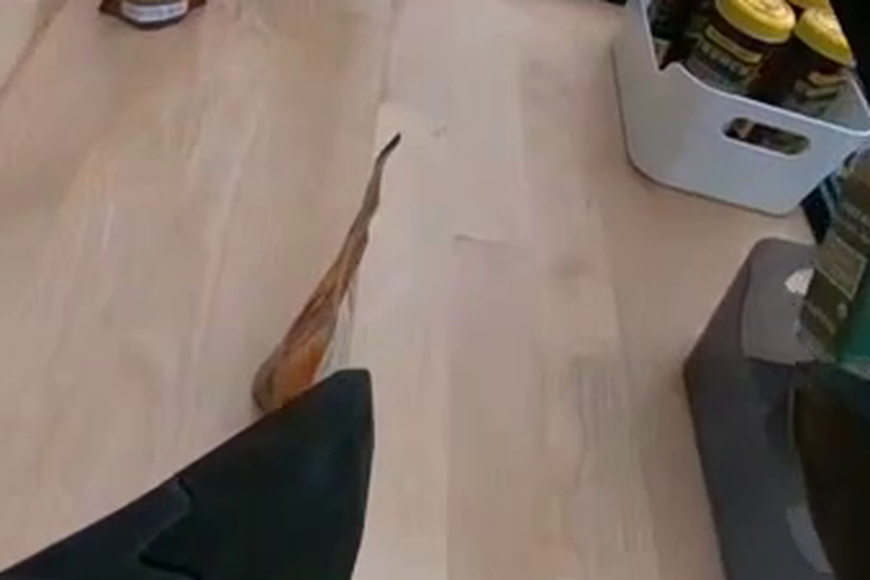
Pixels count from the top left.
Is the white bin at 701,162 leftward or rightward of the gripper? right
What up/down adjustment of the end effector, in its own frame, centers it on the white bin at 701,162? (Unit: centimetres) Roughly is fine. down by 7
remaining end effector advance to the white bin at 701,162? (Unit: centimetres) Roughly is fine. 41
